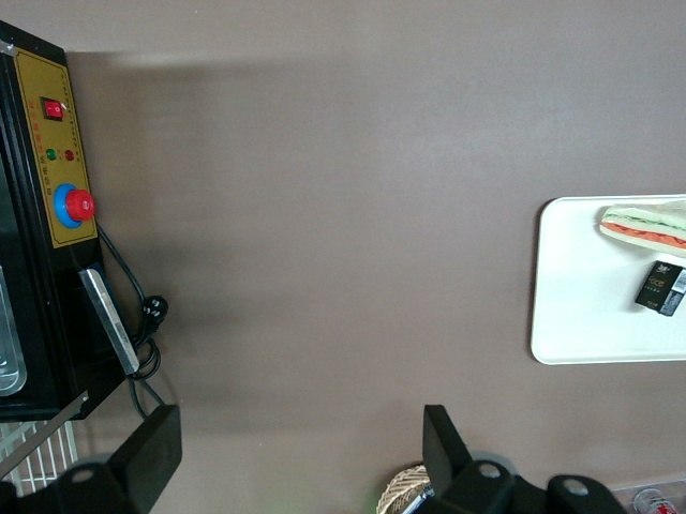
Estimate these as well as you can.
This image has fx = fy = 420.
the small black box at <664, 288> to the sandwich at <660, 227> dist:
10.0 cm
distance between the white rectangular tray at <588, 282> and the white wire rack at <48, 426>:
71.1 cm
